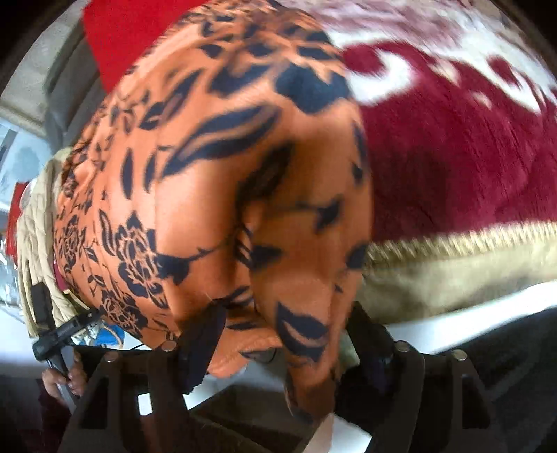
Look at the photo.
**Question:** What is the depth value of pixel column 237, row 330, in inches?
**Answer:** That's 4.1in.

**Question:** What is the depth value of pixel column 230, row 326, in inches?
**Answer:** That's 4.1in.

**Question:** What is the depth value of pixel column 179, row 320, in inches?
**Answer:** That's 3.8in.

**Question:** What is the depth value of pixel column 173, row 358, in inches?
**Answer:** That's 2.5in.

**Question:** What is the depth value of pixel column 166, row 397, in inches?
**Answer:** That's 1.7in.

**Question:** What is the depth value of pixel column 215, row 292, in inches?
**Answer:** That's 3.7in.

